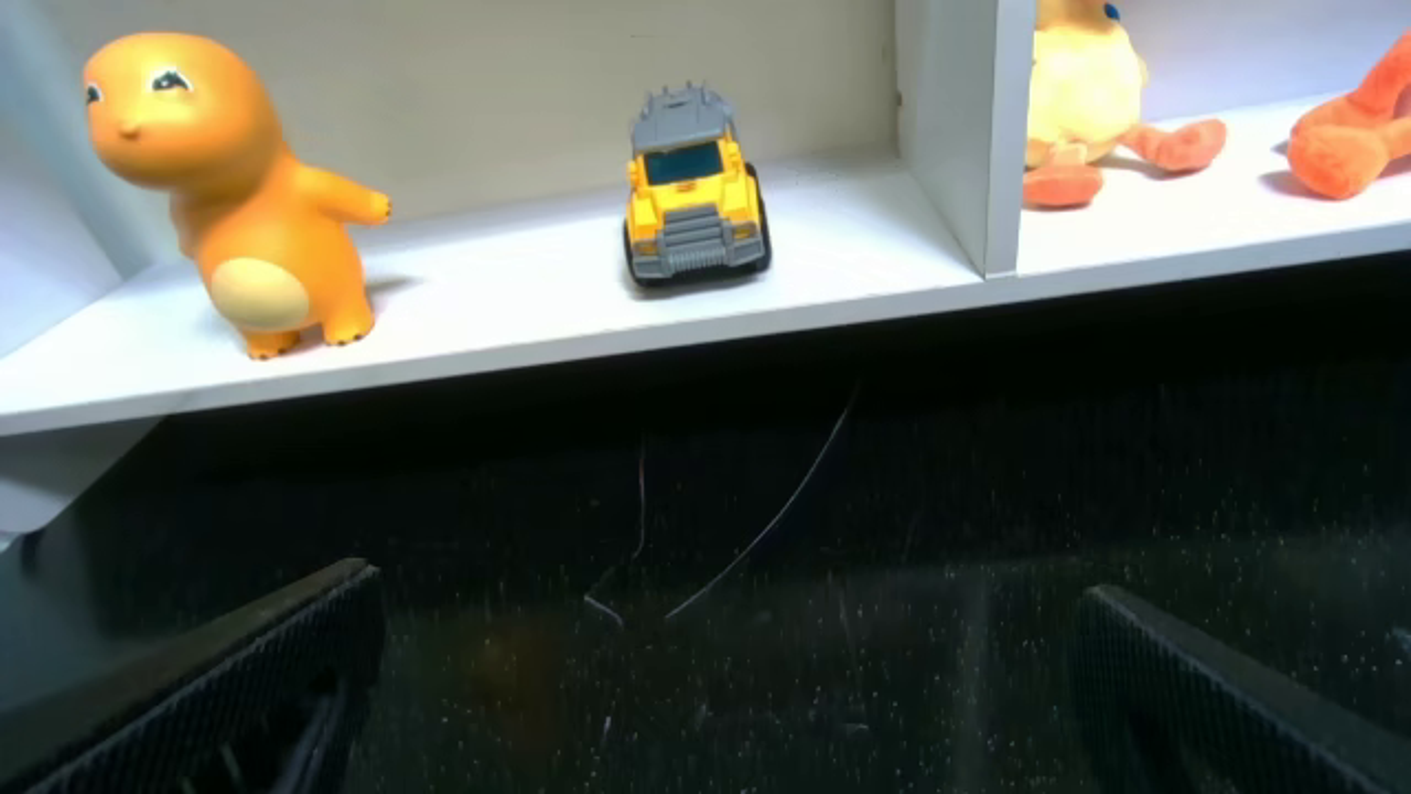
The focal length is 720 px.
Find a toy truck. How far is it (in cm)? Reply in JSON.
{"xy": [697, 223], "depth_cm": 29.2}
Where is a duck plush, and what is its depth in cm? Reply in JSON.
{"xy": [1090, 67], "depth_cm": 32.2}
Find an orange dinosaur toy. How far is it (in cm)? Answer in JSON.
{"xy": [1350, 140], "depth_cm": 27.8}
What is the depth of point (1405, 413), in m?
0.306
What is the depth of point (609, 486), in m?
0.363
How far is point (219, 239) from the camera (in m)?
0.305
